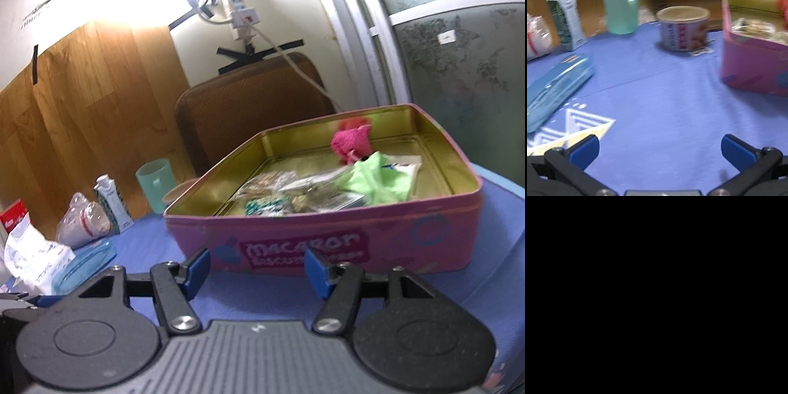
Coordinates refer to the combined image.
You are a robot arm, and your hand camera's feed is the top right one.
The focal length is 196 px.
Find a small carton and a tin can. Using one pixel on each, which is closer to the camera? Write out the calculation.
Small carton: at (566, 21), depth ≈ 34.1 cm
Tin can: at (684, 28), depth ≈ 28.6 cm
Compare the depths: 28.6 < 34.1
Closer: tin can
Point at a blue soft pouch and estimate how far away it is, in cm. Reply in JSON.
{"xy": [553, 91], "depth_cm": 22.2}
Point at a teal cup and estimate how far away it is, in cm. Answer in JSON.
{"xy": [621, 7], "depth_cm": 36.1}
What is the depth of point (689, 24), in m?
0.282
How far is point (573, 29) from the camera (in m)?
0.361
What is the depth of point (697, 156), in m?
0.166
